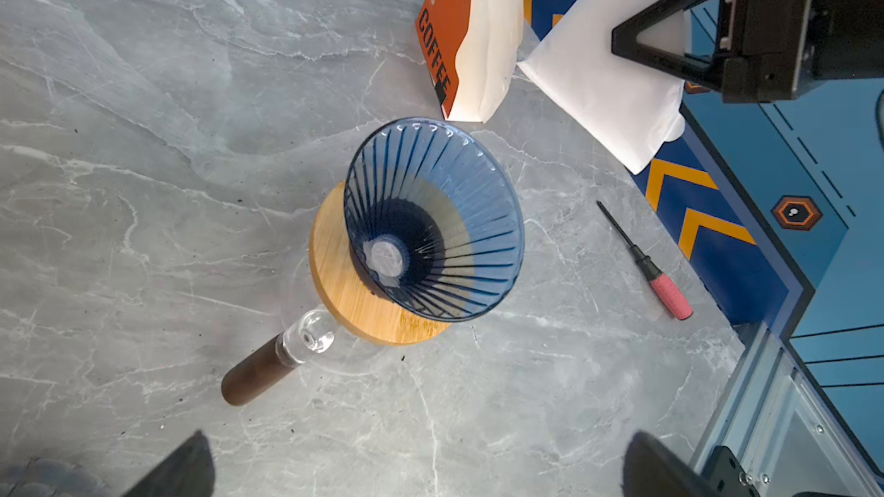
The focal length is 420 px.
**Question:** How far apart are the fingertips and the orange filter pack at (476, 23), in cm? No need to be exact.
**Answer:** 38 cm

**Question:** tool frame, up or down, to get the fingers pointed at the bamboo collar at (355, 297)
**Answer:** down

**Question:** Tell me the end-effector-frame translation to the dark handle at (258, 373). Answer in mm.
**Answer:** 90 mm left; 94 mm down; 117 mm forward

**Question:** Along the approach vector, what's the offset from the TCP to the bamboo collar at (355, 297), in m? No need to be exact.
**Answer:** 0.12 m

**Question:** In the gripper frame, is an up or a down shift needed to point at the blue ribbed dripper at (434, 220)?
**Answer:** down

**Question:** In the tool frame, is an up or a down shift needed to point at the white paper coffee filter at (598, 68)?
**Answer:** up

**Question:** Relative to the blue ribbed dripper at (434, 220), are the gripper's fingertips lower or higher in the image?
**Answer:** lower

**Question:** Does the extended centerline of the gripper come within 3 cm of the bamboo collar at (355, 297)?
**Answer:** no

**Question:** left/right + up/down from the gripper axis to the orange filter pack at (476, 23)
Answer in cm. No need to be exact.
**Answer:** 6 cm right; 6 cm up

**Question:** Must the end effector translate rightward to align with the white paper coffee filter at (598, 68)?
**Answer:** yes

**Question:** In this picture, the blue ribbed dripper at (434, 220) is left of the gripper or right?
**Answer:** right

